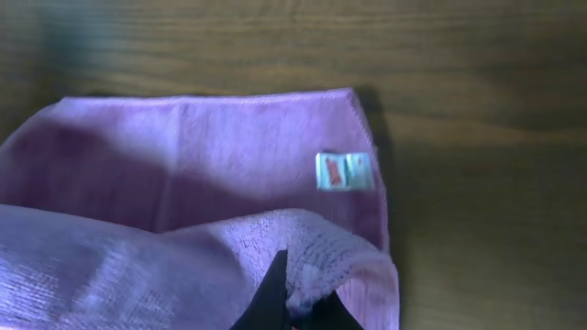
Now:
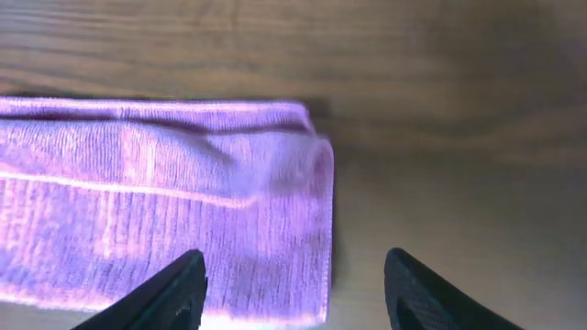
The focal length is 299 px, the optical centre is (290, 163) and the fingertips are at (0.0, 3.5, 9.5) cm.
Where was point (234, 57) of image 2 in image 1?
[291, 53]
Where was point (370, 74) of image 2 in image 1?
[429, 67]
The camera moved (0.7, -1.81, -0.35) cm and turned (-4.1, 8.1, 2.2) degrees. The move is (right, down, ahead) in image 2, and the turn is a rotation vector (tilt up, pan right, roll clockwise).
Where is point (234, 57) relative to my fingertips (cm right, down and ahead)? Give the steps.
Match in image 1: (291, 53)
Lens distortion: small
With the camera's turn undone = (291, 53) rotated by (4.1, -8.1, -2.2) degrees = (243, 28)
Shift in y = 28 - 57 = -29 px
Pixels from centre = 28 - 163 = -135 px
Depth = (focal length * move down - pixels from centre * move ahead) / shift = (299 * (-1.81) - (-135) * (-0.35)) / (-29) = (-541.19 - 47.25) / (-29) = -588.44 / (-29) = 20.3 cm
Right of the camera = (x - centre x) * depth / focal length = (234 - 290) * 20.3 / 299 = -3.8 cm
Down from the camera = (y - centre y) * depth / focal length = (57 - 163) * 20.3 / 299 = -7.2 cm
Offset = (right, down, depth) - fingertips = (-3.8, -7.2, 20.3) - (0.0, 3.5, 9.5) = (-3.8, -10.7, 10.8) cm
Is that point where the fingertips would close? no
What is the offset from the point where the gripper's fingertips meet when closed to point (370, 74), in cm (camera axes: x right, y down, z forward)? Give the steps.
Match in image 1: (429, 67)
Lens distortion: small
With the camera's turn undone = (429, 67) rotated by (4.1, -8.1, -2.2) degrees = (379, 44)
Shift in y = 44 - 74 = -30 px
Pixels from centre = 44 - 163 = -119 px
Depth = (focal length * move down - pixels from centre * move ahead) / shift = (299 * (-1.81) - (-119) * (-0.35)) / (-30) = (-541.19 - 41.65) / (-30) = -582.84 / (-30) = 19.4 cm
Right of the camera = (x - centre x) * depth / focal length = (370 - 290) * 19.4 / 299 = 5.2 cm
Down from the camera = (y - centre y) * depth / focal length = (74 - 163) * 19.4 / 299 = -5.8 cm
Offset = (right, down, depth) - fingertips = (5.2, -5.8, 19.4) - (0.0, 3.5, 9.5) = (5.2, -9.3, 9.9) cm
Is that point where the fingertips would close? no
